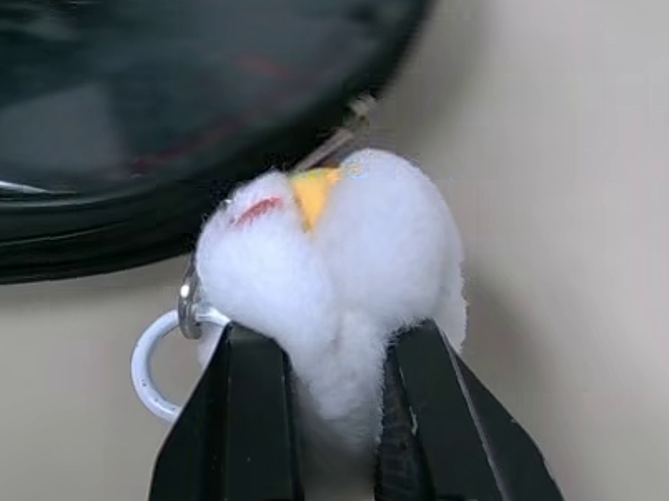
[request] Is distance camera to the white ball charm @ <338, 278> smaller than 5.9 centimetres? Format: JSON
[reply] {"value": false}
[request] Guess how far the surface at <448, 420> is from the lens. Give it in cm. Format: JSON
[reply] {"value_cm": 6.8}
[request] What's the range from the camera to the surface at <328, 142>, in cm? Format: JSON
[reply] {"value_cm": 13.4}
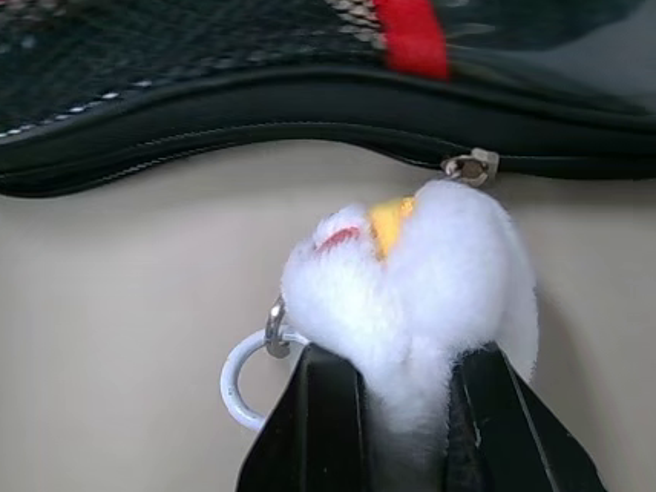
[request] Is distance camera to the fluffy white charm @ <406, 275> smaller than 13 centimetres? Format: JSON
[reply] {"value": true}
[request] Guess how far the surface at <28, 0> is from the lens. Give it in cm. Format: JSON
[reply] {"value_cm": 13.5}
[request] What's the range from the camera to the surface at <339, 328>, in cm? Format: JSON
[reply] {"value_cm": 7.8}
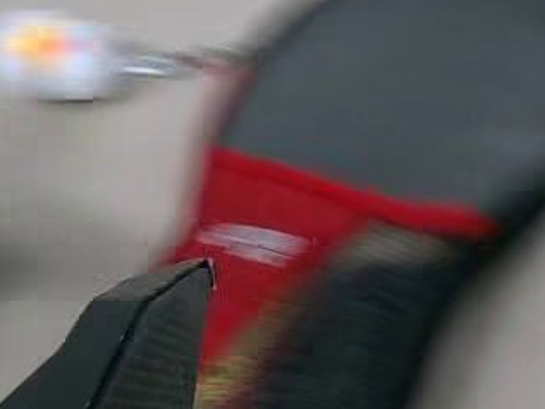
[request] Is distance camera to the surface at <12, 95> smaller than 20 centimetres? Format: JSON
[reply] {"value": false}
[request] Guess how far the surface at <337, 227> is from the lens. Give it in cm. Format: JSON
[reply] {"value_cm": 27.6}
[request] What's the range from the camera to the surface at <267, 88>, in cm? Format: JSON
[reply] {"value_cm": 33.9}
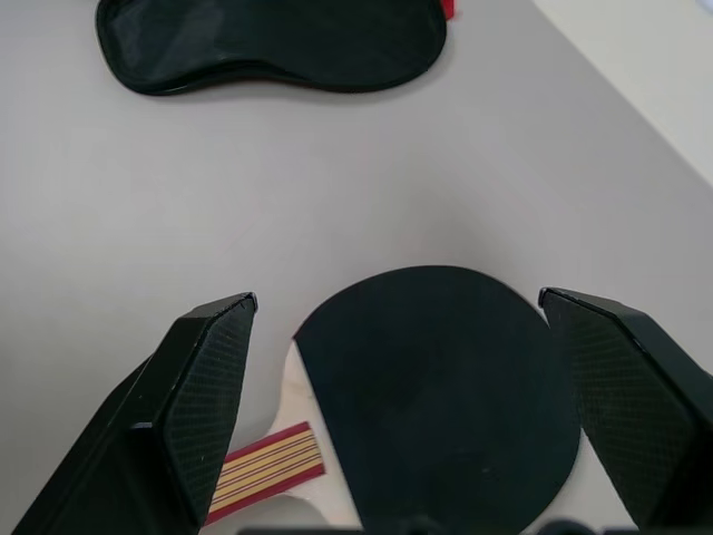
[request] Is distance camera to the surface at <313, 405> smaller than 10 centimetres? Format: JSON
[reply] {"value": false}
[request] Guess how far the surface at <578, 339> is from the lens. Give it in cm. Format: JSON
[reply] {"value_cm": 9.2}
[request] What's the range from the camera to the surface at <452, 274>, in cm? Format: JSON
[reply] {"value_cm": 27.0}
